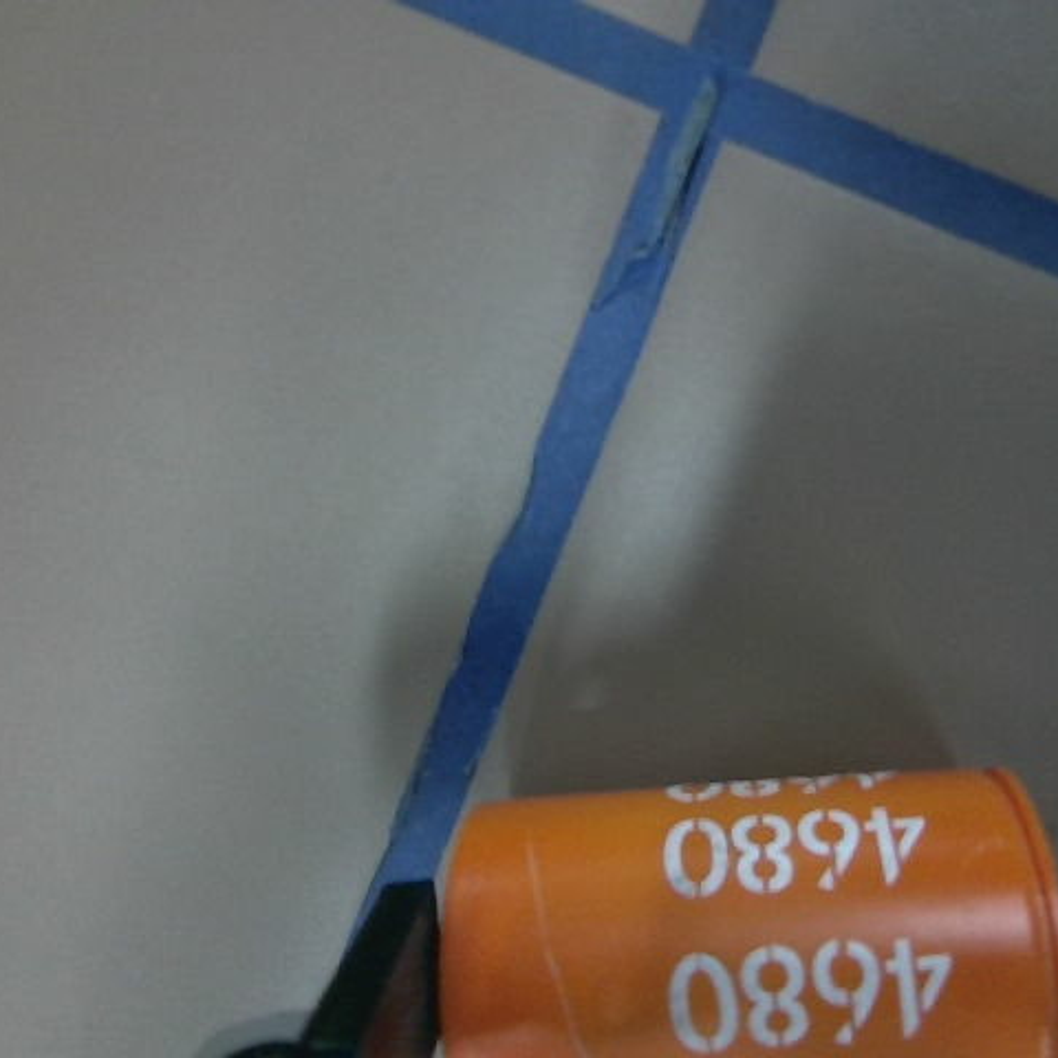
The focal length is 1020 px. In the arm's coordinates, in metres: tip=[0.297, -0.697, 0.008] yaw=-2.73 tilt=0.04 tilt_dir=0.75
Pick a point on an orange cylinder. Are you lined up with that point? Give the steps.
Orange cylinder: at (873, 913)
Spot straight below the gripper: (742, 899)
Error right in the picture ≈ 0.015 m
Error up in the picture ≈ 0.012 m
Picture right, in the arm's axes = (cos(yaw), sin(yaw)) = (cos(-2.73), sin(-2.73)) = (-0.916, -0.400)
Picture up, in the arm's axes = (-sin(yaw), cos(yaw)) = (0.400, -0.916)
Move = error right × picture right + error up × picture up = 0.015 × (-0.916, -0.400) + 0.012 × (0.400, -0.916) = (-0.009, -0.017) m
New position = tip + move = (0.297, -0.697) + (-0.009, -0.017) = (0.288, -0.714) m
Distance to move = √((-0.009)² + (-0.017)²) = 0.019 m
Lined up (within 0.02 m)? 0.019 < 0.02, so yes
